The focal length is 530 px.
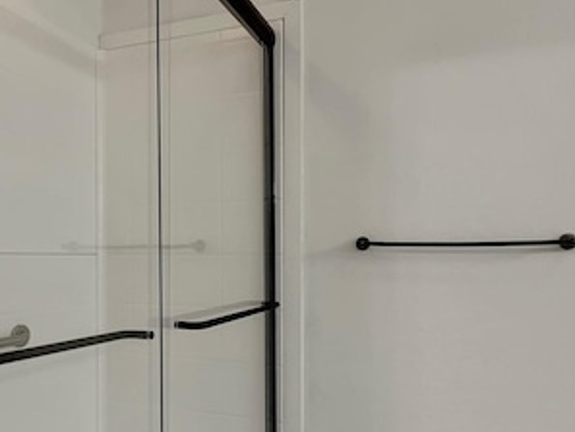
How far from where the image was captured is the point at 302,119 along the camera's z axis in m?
1.69

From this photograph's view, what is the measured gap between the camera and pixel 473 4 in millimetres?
1591

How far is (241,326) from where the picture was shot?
153 centimetres

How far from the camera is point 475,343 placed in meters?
1.51

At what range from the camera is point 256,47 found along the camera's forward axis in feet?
5.59

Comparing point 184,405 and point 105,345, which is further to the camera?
point 105,345

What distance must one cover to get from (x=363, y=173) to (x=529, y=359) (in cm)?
68

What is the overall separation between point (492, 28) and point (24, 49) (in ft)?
4.29

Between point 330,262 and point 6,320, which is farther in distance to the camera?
point 330,262

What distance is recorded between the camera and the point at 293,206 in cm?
167

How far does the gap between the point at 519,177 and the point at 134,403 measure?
4.13 ft

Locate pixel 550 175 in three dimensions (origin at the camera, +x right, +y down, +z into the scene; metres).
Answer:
(0.68, -0.09, 1.50)

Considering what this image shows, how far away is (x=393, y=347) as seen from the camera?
5.13 ft

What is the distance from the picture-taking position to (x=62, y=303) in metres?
1.52

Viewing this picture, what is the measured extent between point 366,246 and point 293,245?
0.23 m

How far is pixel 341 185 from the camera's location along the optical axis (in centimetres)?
164

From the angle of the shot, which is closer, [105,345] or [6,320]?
[6,320]

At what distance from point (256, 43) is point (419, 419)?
1.23 meters

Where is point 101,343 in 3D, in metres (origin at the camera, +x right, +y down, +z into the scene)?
(-0.57, 0.39, 1.52)

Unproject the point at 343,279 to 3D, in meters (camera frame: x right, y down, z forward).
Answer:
(0.16, 0.20, 1.62)

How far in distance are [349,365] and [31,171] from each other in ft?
3.62
